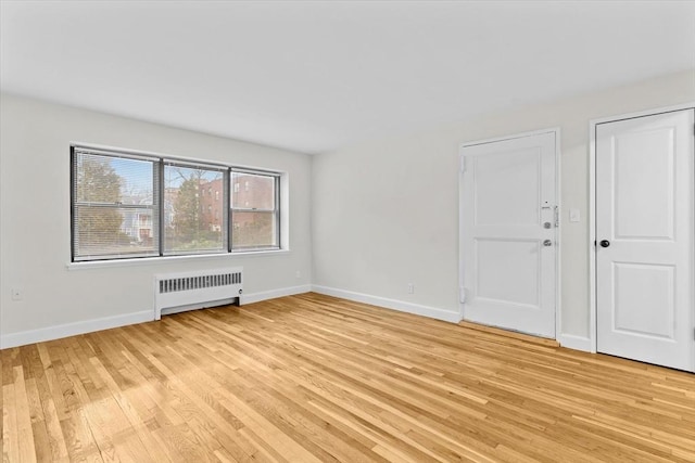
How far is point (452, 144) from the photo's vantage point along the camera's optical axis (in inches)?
159

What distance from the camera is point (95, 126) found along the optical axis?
365 cm

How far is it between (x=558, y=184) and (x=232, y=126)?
12.2 feet

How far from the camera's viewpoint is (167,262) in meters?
4.22

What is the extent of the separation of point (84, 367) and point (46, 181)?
1.97m

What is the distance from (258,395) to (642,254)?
3.33 m

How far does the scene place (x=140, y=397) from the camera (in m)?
2.25

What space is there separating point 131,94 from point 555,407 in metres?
4.29

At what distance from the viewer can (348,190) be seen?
5.23 meters

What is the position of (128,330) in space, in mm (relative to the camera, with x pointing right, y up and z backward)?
(-2436, -1100, -3695)

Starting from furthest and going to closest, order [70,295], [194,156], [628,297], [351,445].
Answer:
[194,156], [70,295], [628,297], [351,445]

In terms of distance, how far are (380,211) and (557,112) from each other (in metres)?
2.39

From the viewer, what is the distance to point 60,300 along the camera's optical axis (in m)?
3.46

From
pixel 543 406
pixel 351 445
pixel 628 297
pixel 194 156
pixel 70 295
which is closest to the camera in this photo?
pixel 351 445

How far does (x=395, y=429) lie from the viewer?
189 cm

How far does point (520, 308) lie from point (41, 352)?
4.67 m

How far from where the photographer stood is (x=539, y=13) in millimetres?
1965

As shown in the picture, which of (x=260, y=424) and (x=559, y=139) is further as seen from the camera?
(x=559, y=139)

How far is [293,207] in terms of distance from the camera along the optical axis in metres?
5.61

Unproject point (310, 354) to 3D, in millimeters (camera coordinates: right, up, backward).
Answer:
(-342, -1120, -3029)

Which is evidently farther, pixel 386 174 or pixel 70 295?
pixel 386 174

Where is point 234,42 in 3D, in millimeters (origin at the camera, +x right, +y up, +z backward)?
(-774, 1289, -2264)
